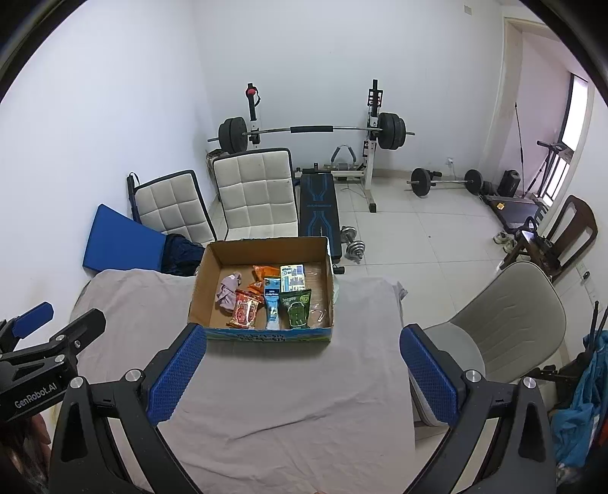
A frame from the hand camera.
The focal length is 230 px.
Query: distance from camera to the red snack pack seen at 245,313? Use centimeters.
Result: 55.0
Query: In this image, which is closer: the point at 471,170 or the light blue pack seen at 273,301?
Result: light blue pack seen at 273,301
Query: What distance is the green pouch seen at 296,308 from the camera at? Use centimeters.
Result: 53.4
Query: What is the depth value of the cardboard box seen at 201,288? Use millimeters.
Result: 557
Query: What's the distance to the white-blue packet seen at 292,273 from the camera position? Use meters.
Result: 0.604
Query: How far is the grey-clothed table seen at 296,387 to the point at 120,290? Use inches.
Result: 26.9
